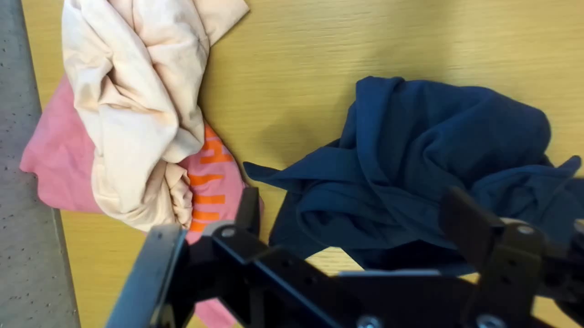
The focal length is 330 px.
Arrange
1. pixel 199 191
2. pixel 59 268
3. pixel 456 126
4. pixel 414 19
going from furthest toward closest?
1. pixel 59 268
2. pixel 199 191
3. pixel 414 19
4. pixel 456 126

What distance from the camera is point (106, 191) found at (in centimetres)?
31.5

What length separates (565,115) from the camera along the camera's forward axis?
288 millimetres

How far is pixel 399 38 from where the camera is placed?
0.993ft

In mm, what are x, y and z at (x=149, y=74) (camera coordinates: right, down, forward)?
(-126, -80, 295)

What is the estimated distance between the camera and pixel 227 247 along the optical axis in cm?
10.5

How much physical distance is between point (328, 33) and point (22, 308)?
44.5 cm

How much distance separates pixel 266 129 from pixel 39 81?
10.63 inches

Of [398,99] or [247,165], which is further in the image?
[247,165]

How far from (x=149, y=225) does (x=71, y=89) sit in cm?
16.9

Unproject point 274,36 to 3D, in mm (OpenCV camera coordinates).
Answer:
(-18, -125, 324)

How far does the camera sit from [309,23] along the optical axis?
1.034ft

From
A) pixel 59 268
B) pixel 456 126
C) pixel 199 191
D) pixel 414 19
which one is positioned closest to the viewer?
pixel 456 126

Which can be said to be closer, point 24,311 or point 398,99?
point 398,99

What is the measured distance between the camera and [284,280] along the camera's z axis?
8.6cm

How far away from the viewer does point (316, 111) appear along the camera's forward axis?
0.329 meters

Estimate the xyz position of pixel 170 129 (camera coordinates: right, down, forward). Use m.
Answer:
(-0.111, -0.033, 0.303)

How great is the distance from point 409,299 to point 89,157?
0.372 m

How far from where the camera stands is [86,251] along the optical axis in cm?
41.8

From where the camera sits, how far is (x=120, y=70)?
0.300 meters

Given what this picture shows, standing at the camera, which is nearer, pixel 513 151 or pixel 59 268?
pixel 513 151

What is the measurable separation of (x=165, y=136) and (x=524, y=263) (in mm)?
281

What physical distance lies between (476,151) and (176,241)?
220 millimetres
